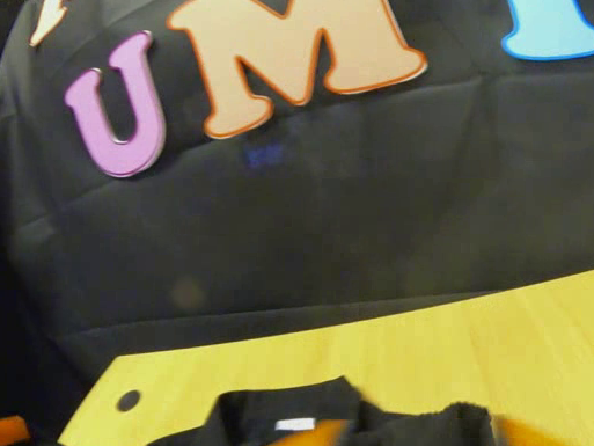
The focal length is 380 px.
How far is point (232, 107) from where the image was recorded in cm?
61.8

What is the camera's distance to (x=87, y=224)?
0.800 metres

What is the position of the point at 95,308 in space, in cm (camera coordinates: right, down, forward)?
(-54.7, 21.0, 88.0)

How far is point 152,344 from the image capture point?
860 millimetres

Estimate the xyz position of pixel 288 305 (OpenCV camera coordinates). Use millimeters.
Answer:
(-17, 171, 701)

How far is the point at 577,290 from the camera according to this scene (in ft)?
1.309

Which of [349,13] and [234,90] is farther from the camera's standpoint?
[234,90]

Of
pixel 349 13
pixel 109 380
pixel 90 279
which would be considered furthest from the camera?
pixel 90 279

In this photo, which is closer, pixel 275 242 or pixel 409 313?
pixel 409 313

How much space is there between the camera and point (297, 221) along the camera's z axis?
2.116 ft

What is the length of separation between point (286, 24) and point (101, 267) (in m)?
0.688

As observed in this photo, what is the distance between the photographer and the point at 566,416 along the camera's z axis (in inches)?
8.86

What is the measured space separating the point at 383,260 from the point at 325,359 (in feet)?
0.747

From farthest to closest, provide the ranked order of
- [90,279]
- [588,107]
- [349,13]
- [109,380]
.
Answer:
[90,279], [109,380], [349,13], [588,107]

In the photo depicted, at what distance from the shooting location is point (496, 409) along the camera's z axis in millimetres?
275

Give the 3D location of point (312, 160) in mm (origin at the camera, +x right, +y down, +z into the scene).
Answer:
(20, -114, 605)

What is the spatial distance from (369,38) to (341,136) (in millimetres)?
182

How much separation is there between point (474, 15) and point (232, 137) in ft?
1.430

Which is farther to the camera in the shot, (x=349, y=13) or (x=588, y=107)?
(x=349, y=13)

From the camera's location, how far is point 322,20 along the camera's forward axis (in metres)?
0.524

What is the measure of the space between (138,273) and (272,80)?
0.525 meters

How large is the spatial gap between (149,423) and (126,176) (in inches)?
20.42

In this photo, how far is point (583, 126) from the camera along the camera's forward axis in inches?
17.27
